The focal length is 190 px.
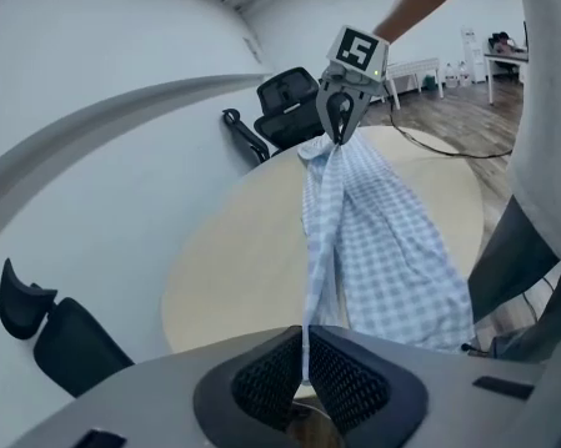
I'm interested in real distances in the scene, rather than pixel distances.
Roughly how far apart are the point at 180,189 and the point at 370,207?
45.60 inches

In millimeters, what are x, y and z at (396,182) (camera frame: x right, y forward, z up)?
(263, 381, 98)

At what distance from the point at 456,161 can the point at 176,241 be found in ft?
4.09

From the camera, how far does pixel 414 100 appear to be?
2726 millimetres

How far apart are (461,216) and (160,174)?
4.393 ft

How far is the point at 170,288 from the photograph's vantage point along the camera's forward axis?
56.5cm

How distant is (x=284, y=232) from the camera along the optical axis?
45.8cm

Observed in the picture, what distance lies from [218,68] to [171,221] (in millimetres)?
1681

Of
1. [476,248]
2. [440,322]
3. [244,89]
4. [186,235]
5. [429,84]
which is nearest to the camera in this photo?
[440,322]

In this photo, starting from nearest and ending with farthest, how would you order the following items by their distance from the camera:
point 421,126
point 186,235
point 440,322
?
point 440,322
point 186,235
point 421,126

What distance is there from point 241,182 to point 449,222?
0.87 m

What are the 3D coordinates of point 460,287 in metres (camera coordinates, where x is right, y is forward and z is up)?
(0.231, 0.174, -0.081)

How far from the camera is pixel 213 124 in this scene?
1605 millimetres

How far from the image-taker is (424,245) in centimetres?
24.6

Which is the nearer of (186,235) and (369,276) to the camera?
(369,276)

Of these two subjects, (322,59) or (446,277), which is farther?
(322,59)

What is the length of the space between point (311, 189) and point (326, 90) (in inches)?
11.17

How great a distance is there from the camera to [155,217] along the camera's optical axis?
0.95 m

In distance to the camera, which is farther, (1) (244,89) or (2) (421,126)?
(1) (244,89)

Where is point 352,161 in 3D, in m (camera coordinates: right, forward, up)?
(0.221, 0.547, 0.197)

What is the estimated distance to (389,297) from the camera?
0.22 meters

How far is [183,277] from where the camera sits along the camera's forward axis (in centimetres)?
56.9

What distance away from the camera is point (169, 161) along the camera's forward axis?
1.12 meters
